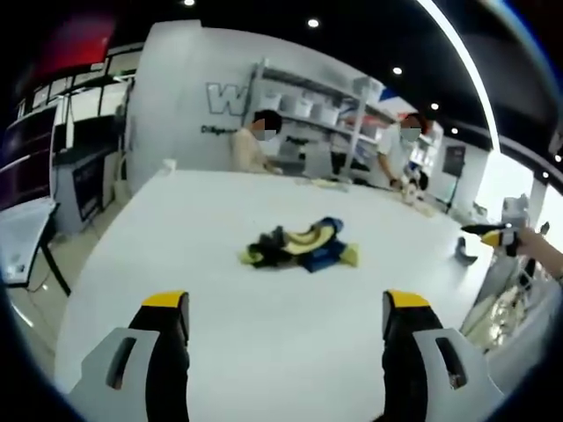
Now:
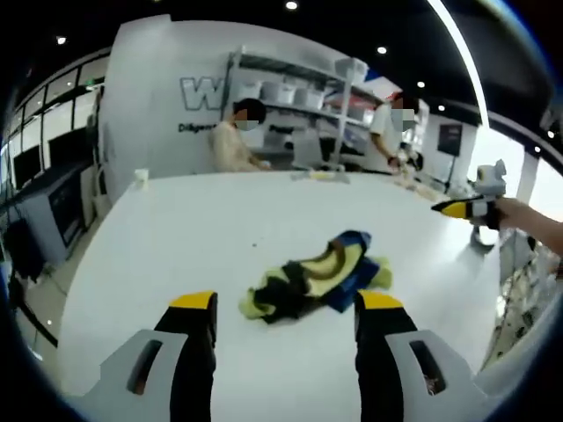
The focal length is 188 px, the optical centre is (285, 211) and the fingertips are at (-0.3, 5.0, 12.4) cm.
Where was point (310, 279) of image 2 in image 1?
[289, 241]
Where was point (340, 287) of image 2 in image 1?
[312, 253]
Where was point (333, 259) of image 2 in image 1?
[311, 235]
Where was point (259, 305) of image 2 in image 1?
[252, 254]
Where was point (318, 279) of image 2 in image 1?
[296, 243]
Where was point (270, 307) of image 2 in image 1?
[259, 255]
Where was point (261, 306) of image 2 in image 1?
[253, 255]
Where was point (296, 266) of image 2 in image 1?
[279, 229]
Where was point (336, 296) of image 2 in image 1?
[308, 259]
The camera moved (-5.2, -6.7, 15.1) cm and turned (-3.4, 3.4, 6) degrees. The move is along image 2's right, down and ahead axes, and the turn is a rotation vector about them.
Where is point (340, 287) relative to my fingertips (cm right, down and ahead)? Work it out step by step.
Same point in image 1: (312, 253)
Lens distortion: too large to triangulate
Estimated depth ≈ 30.7 cm
Right of the camera ≈ 9.9 cm
Down from the camera ≈ 13.7 cm
From the fingertips = (right, down, depth) - fingertips = (9.9, 13.7, 30.7) - (-0.3, 5.0, 12.4) = (10.2, 8.7, 18.3) cm
Between the fingers? no
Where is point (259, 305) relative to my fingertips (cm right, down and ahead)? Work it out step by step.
Same point in image 1: (252, 254)
Lens distortion: too large to triangulate
Estimated depth ≈ 27.7 cm
Right of the camera ≈ -4.2 cm
Down from the camera ≈ 15.3 cm
From the fingertips = (right, down, depth) - fingertips = (-4.2, 15.3, 27.7) - (-0.3, 5.0, 12.4) = (-3.9, 10.3, 15.3) cm
Between the fingers? no
